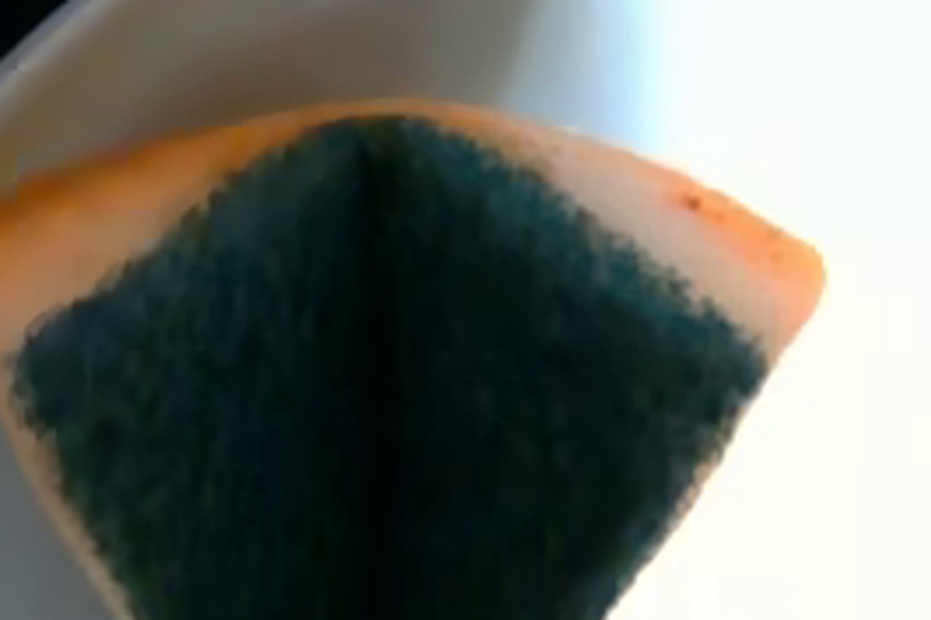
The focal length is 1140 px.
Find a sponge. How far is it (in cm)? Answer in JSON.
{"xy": [372, 334], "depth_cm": 7.2}
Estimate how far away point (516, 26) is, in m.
0.100
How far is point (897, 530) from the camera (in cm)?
12.7
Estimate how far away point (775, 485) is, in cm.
11.9
